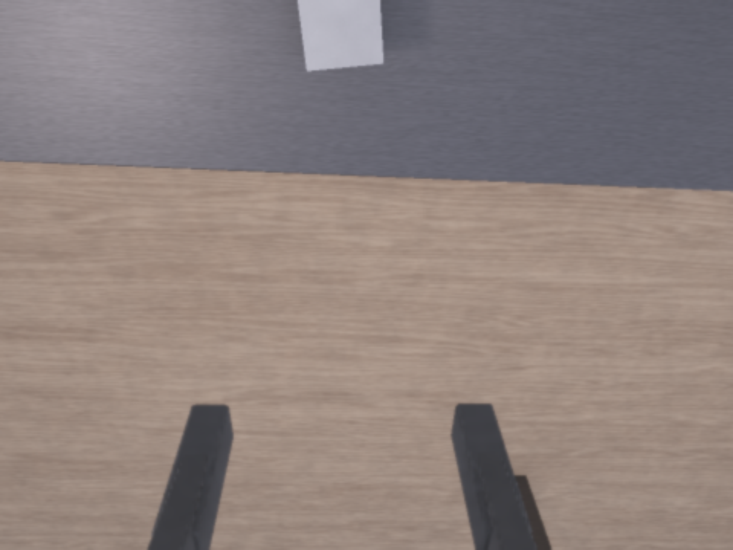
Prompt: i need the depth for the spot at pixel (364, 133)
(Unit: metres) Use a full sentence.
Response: The depth at the spot at pixel (364, 133) is 0.43 metres.

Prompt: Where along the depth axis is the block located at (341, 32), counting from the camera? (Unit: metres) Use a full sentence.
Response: From the lens, the block located at (341, 32) is about 0.34 metres away.

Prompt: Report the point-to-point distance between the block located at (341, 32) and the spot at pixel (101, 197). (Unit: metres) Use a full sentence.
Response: Taking depth into account, the block located at (341, 32) and the spot at pixel (101, 197) are 1.03 metres apart.

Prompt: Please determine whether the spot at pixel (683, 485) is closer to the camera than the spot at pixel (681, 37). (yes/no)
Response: No.

